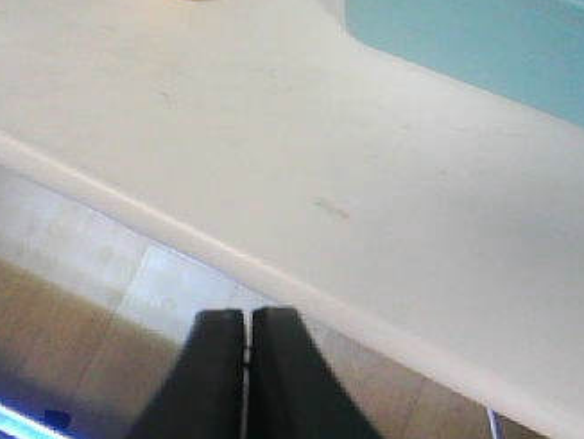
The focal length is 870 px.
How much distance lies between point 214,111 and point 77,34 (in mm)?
64

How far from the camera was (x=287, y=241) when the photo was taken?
326 millimetres

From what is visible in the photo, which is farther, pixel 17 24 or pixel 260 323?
pixel 17 24

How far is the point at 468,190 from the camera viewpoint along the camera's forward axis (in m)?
0.329

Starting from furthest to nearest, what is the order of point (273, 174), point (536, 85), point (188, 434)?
point (273, 174) → point (536, 85) → point (188, 434)

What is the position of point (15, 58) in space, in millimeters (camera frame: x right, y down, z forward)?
(-109, -64, 339)

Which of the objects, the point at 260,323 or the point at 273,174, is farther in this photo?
the point at 273,174

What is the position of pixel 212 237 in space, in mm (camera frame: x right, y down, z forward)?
(-30, 7, 327)

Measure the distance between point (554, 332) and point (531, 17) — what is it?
4.69 inches

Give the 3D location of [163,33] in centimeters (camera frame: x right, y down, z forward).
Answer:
(-5.1, -7.4, 34.2)

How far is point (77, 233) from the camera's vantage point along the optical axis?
107.7 cm

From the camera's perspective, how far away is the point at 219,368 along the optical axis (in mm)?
96

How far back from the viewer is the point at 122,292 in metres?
1.071

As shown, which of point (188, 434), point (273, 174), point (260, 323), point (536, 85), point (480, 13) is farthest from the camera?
point (273, 174)

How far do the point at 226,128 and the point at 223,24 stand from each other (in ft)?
0.142

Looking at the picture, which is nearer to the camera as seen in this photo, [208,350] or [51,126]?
[208,350]

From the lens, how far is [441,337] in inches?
12.55

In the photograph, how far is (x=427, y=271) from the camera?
1.061 ft

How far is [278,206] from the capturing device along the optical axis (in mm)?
329

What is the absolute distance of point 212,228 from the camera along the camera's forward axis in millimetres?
327

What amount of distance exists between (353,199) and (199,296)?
765 millimetres

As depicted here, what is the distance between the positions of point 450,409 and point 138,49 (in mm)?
915

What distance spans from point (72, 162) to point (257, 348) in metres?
0.245
